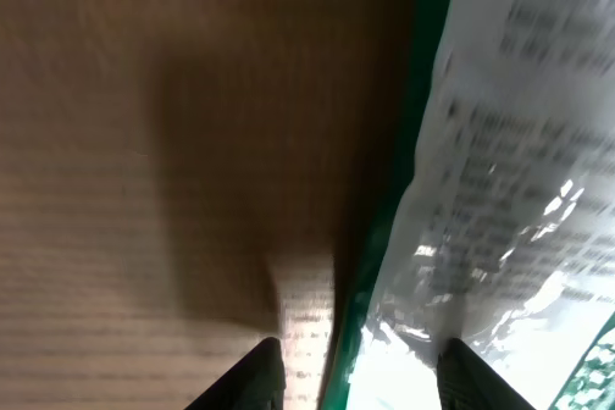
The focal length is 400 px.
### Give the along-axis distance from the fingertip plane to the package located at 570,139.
~1.9 cm

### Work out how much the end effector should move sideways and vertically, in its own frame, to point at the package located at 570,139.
right 5.0 cm, up 4.9 cm

